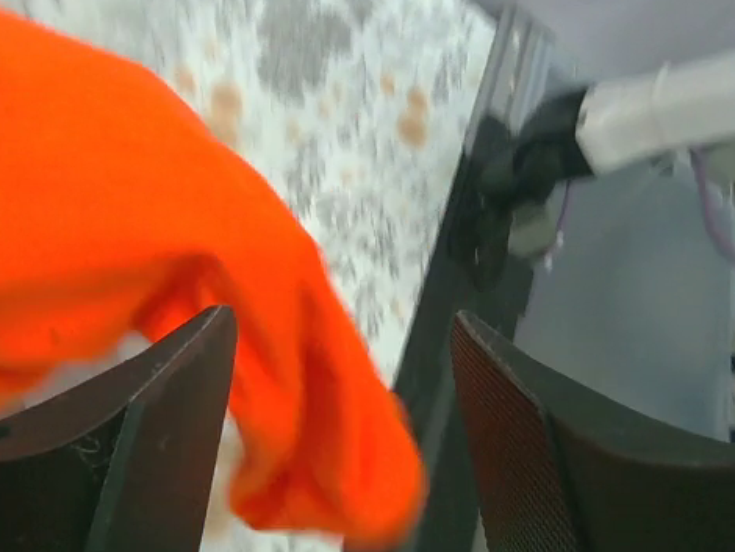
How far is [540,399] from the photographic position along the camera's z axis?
0.09 m

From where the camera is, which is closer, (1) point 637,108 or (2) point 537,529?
(2) point 537,529

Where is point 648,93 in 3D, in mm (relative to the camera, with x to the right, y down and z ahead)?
(229, -150, 501)

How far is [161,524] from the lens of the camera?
0.10 meters

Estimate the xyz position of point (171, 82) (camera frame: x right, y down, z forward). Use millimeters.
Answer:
(-165, -163, 501)

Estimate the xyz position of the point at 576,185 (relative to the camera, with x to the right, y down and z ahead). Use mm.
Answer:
(259, -113, 769)

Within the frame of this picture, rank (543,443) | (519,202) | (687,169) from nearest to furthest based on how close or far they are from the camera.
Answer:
(543,443), (519,202), (687,169)

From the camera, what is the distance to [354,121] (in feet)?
1.97

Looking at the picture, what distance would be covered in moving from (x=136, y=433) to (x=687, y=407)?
2.697ft

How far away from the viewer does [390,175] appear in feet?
1.99

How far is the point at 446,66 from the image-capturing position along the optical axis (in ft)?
2.29

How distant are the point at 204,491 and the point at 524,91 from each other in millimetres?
727

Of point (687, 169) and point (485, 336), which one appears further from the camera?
point (687, 169)

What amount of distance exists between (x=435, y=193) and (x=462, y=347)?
1.671ft

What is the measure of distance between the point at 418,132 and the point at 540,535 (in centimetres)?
58.9

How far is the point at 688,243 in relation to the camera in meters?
0.88

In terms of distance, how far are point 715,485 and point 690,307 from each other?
35.07 inches

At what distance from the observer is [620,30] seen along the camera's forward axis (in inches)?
31.03

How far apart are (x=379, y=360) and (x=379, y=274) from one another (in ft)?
0.26

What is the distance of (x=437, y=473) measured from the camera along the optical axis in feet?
1.80

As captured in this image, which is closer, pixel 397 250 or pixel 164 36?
pixel 164 36

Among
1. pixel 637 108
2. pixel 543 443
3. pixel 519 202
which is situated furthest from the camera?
pixel 519 202

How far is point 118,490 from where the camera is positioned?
79mm
